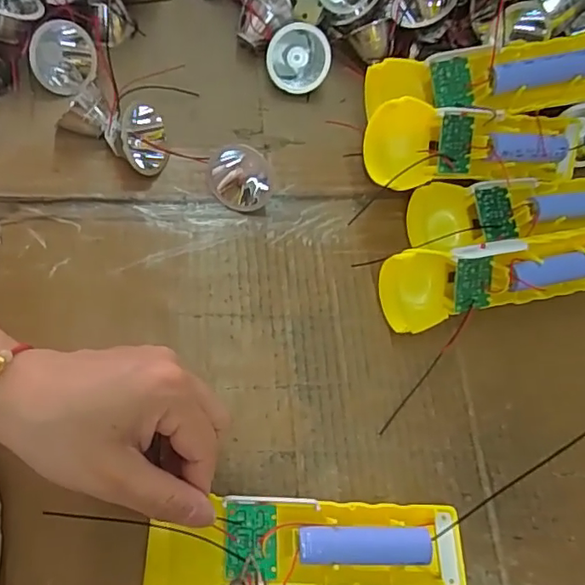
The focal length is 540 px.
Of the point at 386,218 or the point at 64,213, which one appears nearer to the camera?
the point at 64,213

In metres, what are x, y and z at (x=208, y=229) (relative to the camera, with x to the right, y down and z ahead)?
(-0.055, -0.041, 0.352)

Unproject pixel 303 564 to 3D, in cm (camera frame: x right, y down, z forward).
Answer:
(0.5, 13.3, 26.0)

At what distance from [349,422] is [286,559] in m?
0.085

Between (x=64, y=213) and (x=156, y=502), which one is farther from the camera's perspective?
(x=64, y=213)

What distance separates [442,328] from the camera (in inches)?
13.50

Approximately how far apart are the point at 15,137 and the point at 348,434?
27.7 cm

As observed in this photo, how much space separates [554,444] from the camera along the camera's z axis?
32.1 cm

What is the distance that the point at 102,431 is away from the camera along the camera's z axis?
219 millimetres

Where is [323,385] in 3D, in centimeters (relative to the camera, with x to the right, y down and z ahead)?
(1.8, 5.6, 32.2)

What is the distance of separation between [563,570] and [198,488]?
20.1 cm

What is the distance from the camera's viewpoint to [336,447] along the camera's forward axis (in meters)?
0.307

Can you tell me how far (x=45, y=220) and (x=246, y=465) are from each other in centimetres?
19.6

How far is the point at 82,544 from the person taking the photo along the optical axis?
0.879 ft

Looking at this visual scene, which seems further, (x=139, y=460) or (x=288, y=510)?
(x=288, y=510)

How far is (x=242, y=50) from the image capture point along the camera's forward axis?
0.408 meters

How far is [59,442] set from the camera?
0.214 meters

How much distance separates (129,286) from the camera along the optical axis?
0.330 m

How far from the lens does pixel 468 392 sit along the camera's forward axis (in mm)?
329

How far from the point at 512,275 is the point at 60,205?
0.279m

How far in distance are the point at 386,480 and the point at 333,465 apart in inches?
1.19

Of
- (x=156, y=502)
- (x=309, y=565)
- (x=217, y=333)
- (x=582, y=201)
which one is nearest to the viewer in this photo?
(x=156, y=502)

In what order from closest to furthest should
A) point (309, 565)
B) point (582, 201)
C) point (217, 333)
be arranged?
point (309, 565) → point (217, 333) → point (582, 201)
